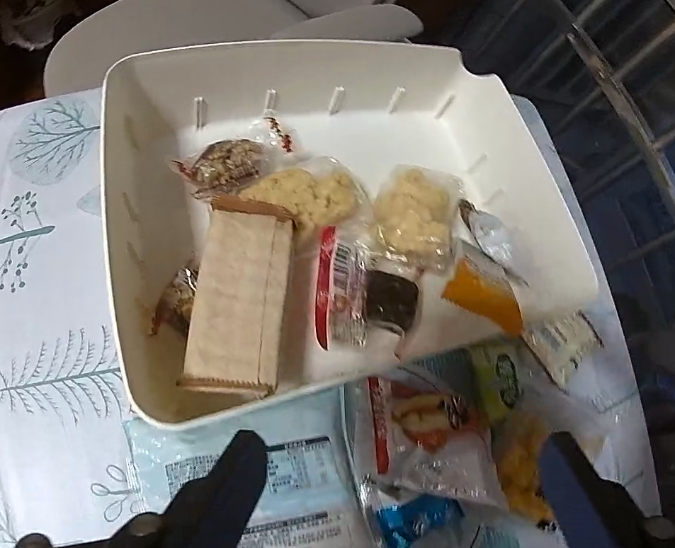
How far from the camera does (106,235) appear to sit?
7.91 inches

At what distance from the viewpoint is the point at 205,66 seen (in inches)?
11.27

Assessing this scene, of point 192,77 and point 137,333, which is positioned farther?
point 192,77

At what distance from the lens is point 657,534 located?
0.06 m

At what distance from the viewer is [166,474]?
0.24 metres

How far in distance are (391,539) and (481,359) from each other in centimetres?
15.3

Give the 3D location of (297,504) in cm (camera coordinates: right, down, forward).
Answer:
(-2.7, 13.4, 23.1)

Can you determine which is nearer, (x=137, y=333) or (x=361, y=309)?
(x=137, y=333)

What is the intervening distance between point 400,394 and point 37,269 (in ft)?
0.93

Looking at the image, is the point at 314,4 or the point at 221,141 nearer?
the point at 221,141

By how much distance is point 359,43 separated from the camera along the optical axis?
0.31 meters

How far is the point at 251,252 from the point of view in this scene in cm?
26.7

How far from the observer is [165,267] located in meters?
0.29

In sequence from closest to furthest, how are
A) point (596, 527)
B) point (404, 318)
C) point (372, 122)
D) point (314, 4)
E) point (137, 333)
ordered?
point (596, 527) → point (137, 333) → point (404, 318) → point (372, 122) → point (314, 4)

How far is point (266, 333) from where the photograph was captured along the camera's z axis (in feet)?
0.82

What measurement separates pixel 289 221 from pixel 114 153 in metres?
0.13

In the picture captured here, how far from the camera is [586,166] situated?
56.9 centimetres

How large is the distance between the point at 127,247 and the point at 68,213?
0.10m

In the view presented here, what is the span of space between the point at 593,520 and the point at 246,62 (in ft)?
1.09

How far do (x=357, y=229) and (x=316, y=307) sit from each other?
0.229 feet

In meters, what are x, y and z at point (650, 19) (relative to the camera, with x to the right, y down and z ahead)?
(0.399, -0.367, 0.402)

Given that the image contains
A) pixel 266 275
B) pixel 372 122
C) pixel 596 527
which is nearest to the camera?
pixel 596 527

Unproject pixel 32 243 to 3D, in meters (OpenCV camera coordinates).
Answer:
(-0.236, -0.030, 0.276)
